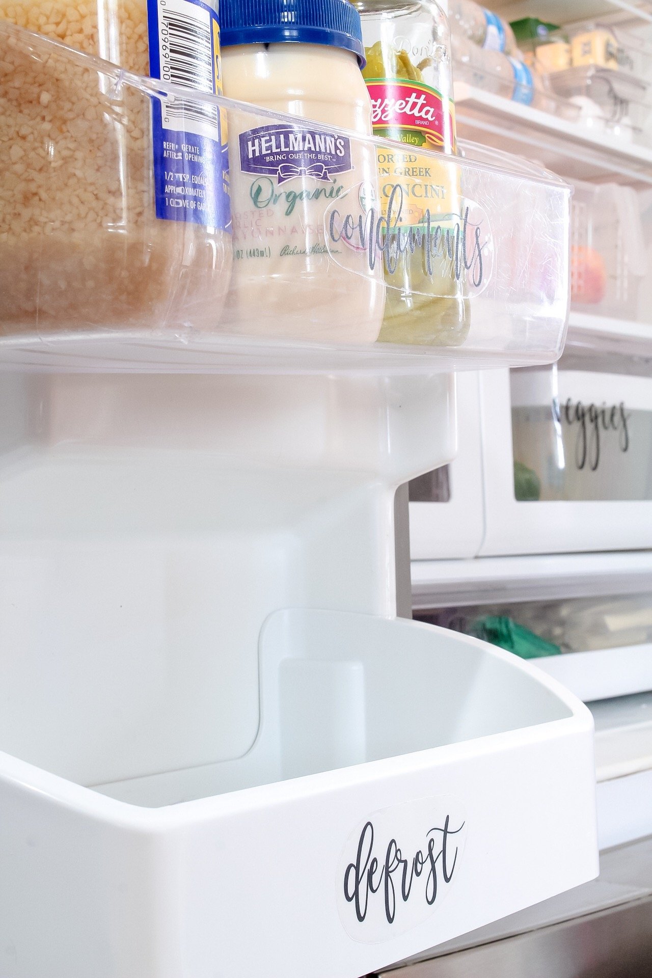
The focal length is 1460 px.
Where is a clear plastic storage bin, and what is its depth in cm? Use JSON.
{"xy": [606, 249], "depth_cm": 145.5}
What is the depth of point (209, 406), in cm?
80.2
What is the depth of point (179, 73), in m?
0.699
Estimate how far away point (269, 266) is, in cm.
71.7
